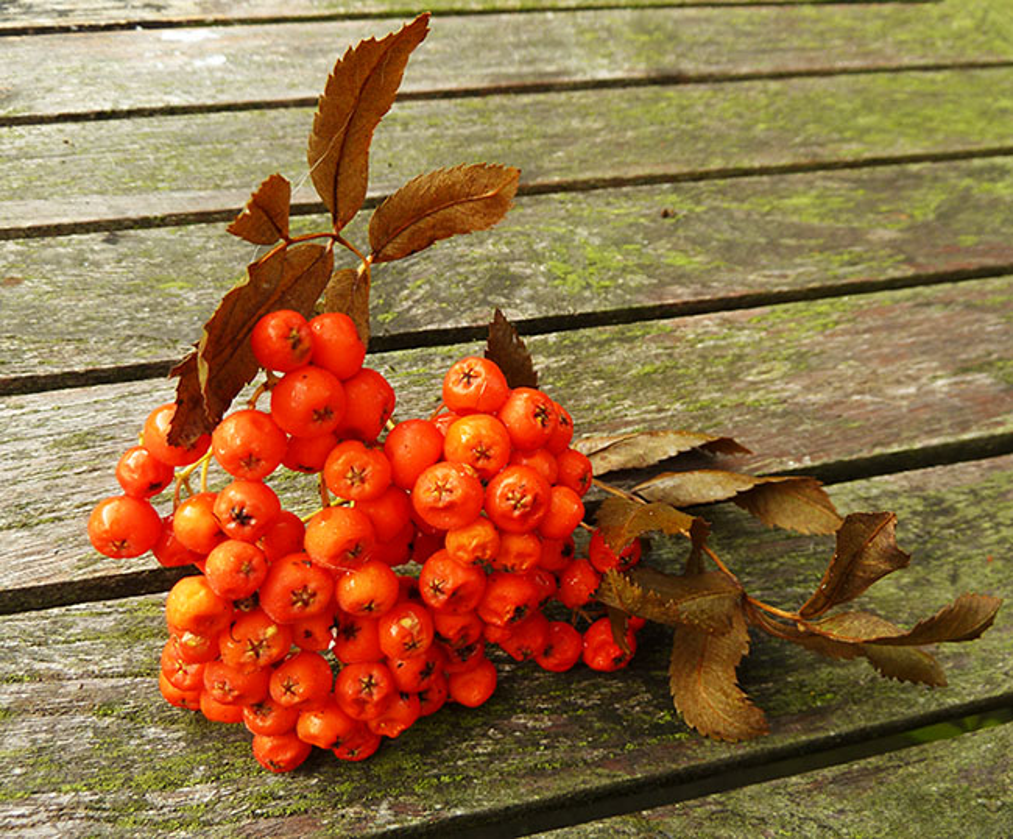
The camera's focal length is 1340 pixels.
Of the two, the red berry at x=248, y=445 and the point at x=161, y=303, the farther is the point at x=161, y=303.
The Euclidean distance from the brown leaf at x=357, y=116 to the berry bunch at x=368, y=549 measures 7 cm.
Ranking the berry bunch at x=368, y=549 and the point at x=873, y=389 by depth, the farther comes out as the point at x=873, y=389.
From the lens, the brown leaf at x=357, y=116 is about 20 cm away.
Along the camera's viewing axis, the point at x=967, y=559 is 27 cm out.
